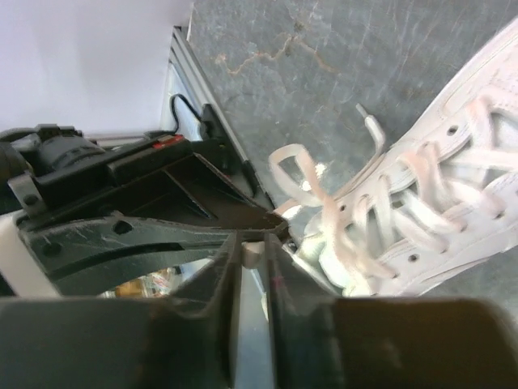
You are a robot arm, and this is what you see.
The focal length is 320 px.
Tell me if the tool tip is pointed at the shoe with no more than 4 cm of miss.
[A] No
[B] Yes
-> A
